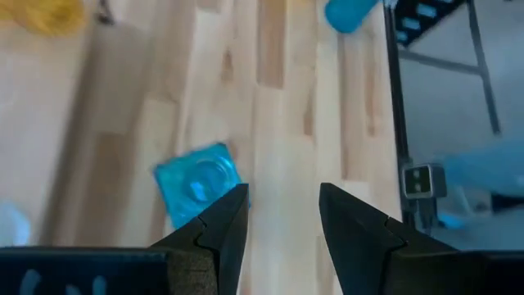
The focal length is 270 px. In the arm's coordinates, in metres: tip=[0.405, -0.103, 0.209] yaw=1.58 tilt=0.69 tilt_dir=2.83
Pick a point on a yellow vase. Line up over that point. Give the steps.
Yellow vase: pixel (53, 17)
Spot straight below the gripper: (227, 219)
Offset right in the picture ≈ -0.179 m
Offset up in the picture ≈ 0.180 m
Picture right, in the arm's axes = (cos(yaw), sin(yaw)) = (cos(1.58), sin(1.58)) = (-0.009, 1.000)
Picture up, in the arm's axes = (-sin(yaw), cos(yaw)) = (-1.000, -0.009)
Move = offset right · picture right + offset up · picture up = -0.179 · (-0.009, 1.000) + 0.180 · (-1.000, -0.009) = (-0.178, -0.181) m
Goal = tip + move = (0.405, -0.103) + (-0.178, -0.181) = (0.227, -0.284) m
Distance to move = √((-0.178)² + (-0.181)²) = 0.254 m
Lined up before moving (within 0.02 m)? 0.254 ≥ 0.02, so no
